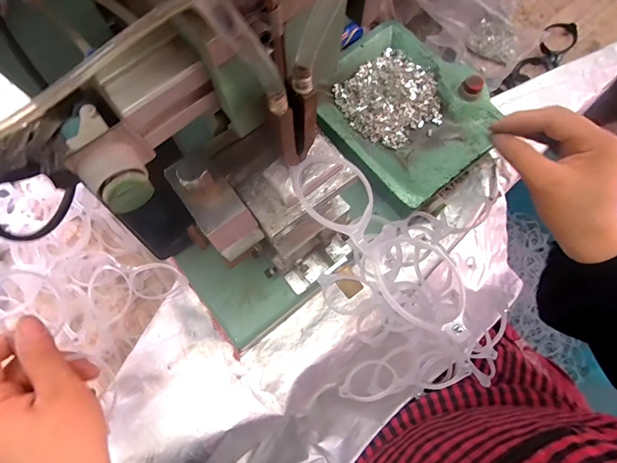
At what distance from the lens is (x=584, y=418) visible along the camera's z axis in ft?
0.826

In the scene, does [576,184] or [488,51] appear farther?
[488,51]

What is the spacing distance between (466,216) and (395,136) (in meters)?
0.130

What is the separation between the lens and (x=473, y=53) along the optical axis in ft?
1.697

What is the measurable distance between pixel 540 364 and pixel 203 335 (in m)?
0.595

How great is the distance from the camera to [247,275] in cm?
36.0

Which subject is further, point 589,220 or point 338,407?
point 338,407

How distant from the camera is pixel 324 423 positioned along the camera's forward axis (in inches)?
16.03

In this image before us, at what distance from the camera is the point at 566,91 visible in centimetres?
50.3

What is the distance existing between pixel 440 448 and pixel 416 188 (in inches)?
8.93

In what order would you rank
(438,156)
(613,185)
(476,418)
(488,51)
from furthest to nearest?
(488,51)
(438,156)
(476,418)
(613,185)

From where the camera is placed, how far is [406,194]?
349mm

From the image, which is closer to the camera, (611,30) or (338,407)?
(338,407)

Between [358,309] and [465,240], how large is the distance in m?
0.456

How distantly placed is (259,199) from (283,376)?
0.227 metres

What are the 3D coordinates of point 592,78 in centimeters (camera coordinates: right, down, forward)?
(42.0, -22.7, 52.8)

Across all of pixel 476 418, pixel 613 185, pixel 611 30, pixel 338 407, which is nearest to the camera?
pixel 613 185

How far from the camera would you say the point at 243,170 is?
0.788 feet

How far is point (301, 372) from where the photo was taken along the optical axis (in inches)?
14.86

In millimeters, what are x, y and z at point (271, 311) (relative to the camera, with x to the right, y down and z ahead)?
(-38, 81, 351)

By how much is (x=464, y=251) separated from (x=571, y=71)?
33.8 centimetres

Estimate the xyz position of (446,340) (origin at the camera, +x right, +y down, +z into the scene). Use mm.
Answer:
(150, 118, 385)

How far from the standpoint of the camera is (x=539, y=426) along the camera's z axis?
255 millimetres
